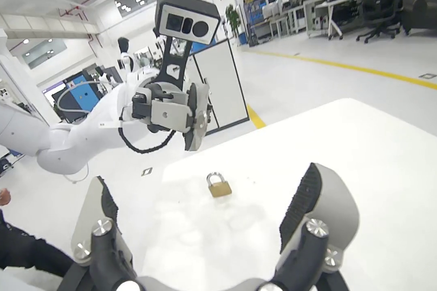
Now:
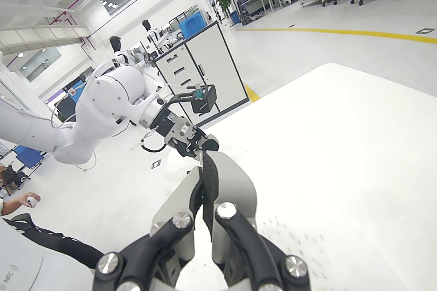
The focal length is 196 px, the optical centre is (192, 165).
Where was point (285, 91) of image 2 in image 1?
[299, 120]
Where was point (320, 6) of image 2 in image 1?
[326, 39]
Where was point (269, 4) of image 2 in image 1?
[277, 31]
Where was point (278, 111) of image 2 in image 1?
[291, 142]
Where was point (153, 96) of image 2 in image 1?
moved
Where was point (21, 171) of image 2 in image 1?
[5, 158]
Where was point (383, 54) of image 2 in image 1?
[385, 93]
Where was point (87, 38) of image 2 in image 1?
[95, 35]
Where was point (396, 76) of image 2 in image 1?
[397, 116]
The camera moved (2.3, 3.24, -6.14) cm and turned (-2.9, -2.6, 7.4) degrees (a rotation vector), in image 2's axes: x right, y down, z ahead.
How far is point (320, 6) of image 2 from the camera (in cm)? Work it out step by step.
In image 1: (326, 39)
Lens distortion: too large to triangulate
Estimated depth ≈ 375.2 cm
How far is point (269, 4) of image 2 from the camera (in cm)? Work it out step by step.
In image 1: (277, 31)
Lens distortion: too large to triangulate
Estimated depth ≈ 521.7 cm
